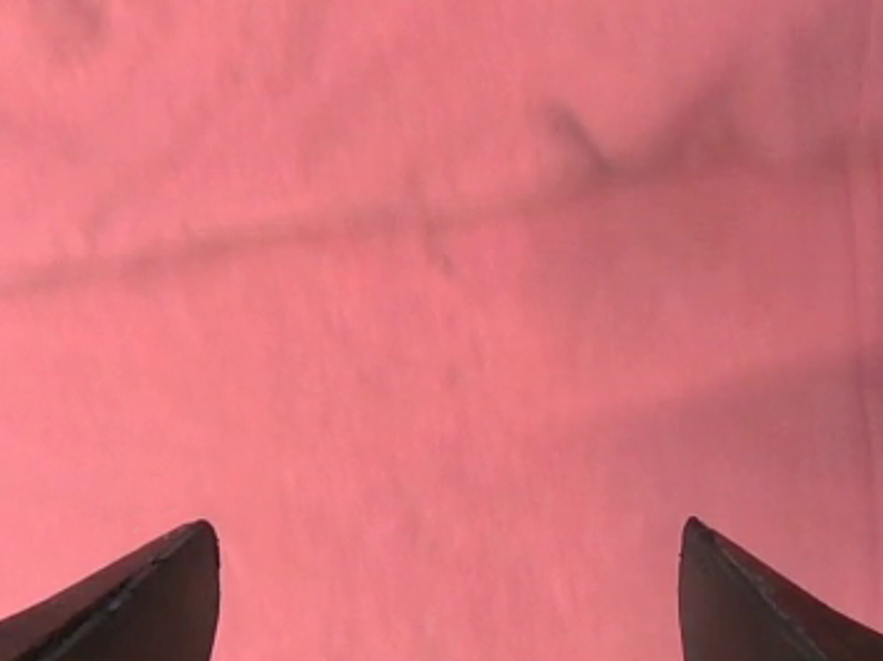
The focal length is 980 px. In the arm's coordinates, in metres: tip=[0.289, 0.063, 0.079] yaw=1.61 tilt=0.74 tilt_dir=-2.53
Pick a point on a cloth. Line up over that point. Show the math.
Cloth: at (445, 213)
Where the gripper would land: (602, 436)
Offset right in the image ≈ -0.036 m
Offset up in the image ≈ 0.046 m
Image right, in the arm's axes = (cos(yaw), sin(yaw)) = (cos(1.61), sin(1.61)) = (-0.039, 0.999)
Image up, in the arm's axes = (-sin(yaw), cos(yaw)) = (-0.999, -0.039)
Move = offset right · image right + offset up · image up = -0.036 · (-0.039, 0.999) + 0.046 · (-0.999, -0.039) = (-0.045, -0.038) m
Goal = tip + move = (0.289, 0.063) + (-0.045, -0.038) = (0.244, 0.025) m
Length of the move = √((-0.045)² + (-0.038)²) = 0.059 m
Lined up already (within 0.02 m)? 0.059 ≥ 0.02, so no
